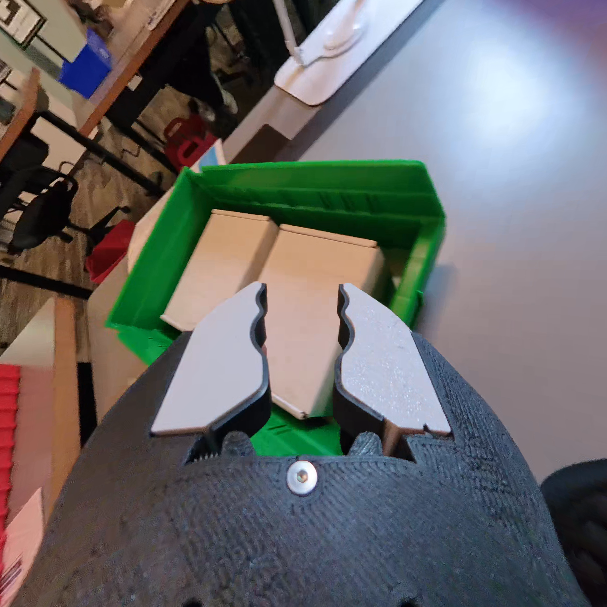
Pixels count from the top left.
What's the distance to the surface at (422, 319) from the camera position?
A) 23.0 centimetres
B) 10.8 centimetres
A) 23.0 centimetres
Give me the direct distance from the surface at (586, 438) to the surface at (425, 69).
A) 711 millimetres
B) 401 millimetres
B) 401 millimetres
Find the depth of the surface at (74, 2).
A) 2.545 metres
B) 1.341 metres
B) 1.341 metres
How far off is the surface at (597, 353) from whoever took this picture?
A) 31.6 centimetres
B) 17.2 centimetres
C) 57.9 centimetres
B) 17.2 centimetres
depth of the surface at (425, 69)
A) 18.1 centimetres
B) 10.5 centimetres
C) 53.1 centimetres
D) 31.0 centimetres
D) 31.0 centimetres
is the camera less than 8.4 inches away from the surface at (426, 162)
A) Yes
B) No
B) No
